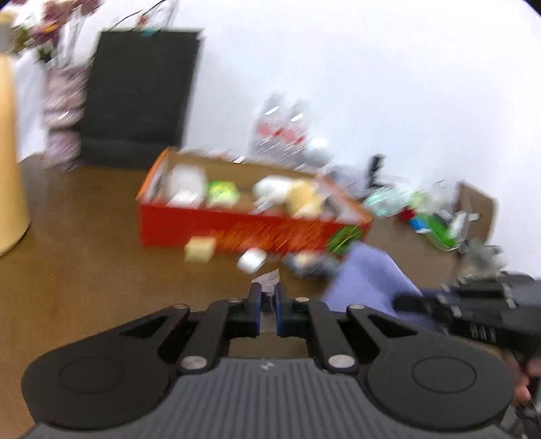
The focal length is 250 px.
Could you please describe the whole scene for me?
The photo shows a brown tabletop with an open box holding several blurry objects, and a few small items and a pale crumpled object lie in front of it. Black gripper parts fill the bottom of the view. The background is bright and out of focus, with a dark upright panel towards the left.
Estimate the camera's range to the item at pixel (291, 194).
The z-distance from the camera to the item at pixel (291, 194) is 46.1 centimeters.
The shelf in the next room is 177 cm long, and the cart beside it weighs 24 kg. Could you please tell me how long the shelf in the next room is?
The shelf in the next room is 177 cm long.
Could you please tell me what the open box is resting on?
The open box is resting on a brown tabletop.
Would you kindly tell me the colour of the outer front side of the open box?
The outer front side of the open box is red.
